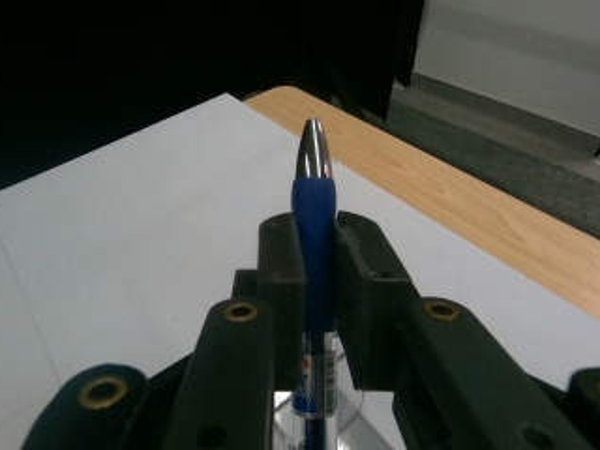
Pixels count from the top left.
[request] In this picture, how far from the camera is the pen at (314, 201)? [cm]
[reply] Around 10.4 cm.
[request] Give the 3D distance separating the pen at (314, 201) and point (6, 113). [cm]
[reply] Around 75.0 cm.
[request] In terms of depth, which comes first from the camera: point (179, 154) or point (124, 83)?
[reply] Point (179, 154).
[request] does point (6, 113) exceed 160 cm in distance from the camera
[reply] No.
